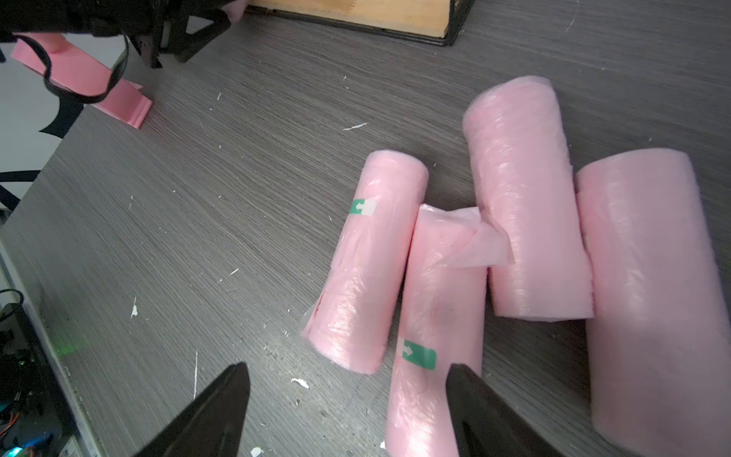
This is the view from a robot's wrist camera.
If the photo is revealed on screen with a downward wipe, which of the green label seen at (422, 356) or the pink roll seen at (511, 122) shows up first? Return JSON.

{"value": "the pink roll"}

With a dark bar growing down from the image's top, would the pink roll seen at (511, 122) stay uncovered longer than the green label seen at (422, 356)? Return JSON.

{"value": "no"}

